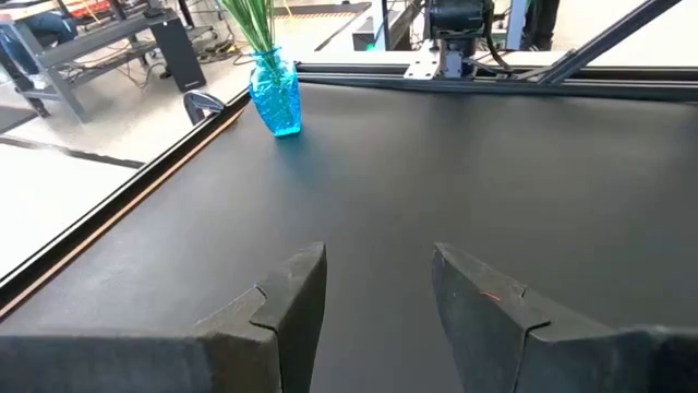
Along the direction of approach, how far does the blue vase at pixel 276,97 lie ahead of the tips? Use a full sentence.
=> To be level with the blue vase at pixel 276,97, the gripper must still advance 42.8 cm.
I want to point straight at the blue vase at pixel 276,97. In my camera view, up or down? Use a full sentence.
=> In the gripper's camera frame, the direction toward the blue vase at pixel 276,97 is up.
Does the blue vase at pixel 276,97 lie left or right of the jaws? Use a full sentence.
=> From the hand's current position, the blue vase at pixel 276,97 is to the left.
